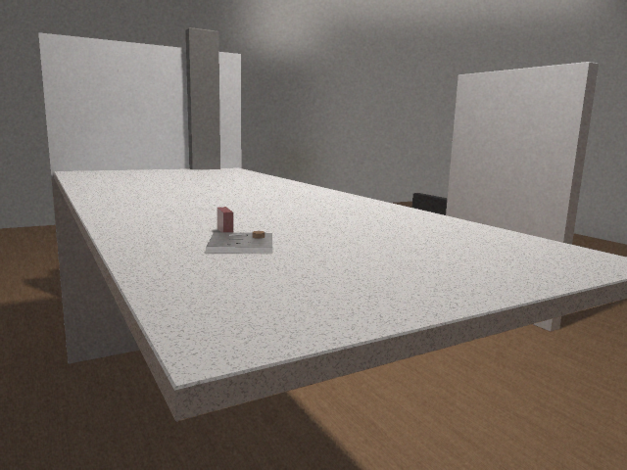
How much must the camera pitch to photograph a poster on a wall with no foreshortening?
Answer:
About 13 degrees
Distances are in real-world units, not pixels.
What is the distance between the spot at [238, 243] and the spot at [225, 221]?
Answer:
About 10.1 cm
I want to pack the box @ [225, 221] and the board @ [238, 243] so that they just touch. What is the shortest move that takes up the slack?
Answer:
About 1.8 cm
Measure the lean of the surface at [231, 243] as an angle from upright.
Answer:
About 88 degrees
